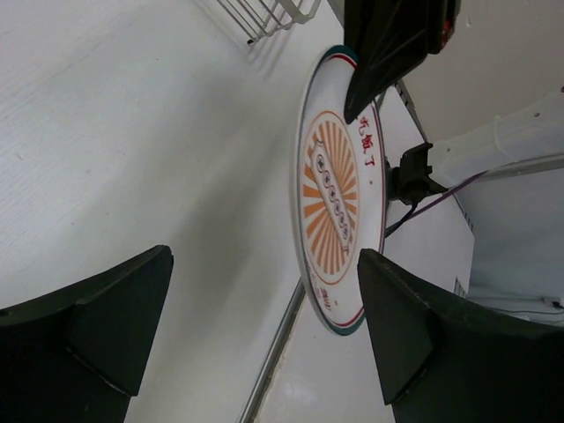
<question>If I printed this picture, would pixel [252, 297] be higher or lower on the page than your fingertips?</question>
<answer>lower</answer>
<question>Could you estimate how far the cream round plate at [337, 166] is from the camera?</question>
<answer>~234 mm</answer>
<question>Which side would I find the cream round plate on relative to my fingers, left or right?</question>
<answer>right</answer>
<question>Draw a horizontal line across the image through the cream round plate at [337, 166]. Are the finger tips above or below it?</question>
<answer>below</answer>
